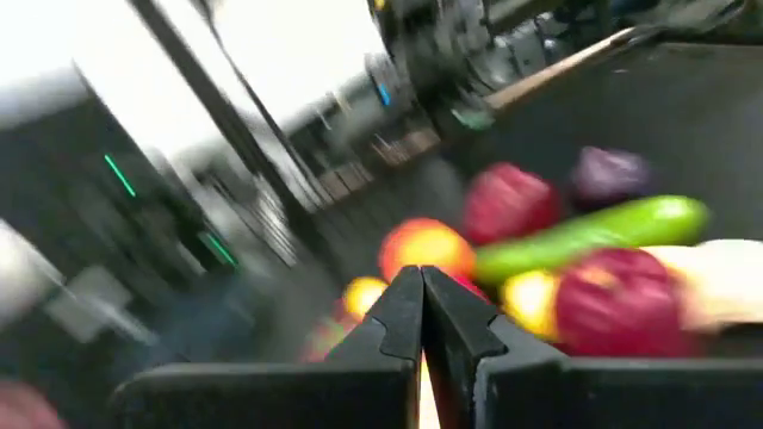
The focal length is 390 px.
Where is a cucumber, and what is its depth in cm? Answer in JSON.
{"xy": [656, 221], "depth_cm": 26.1}
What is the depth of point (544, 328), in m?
0.25
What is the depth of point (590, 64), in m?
0.69
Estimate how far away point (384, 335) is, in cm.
6.6
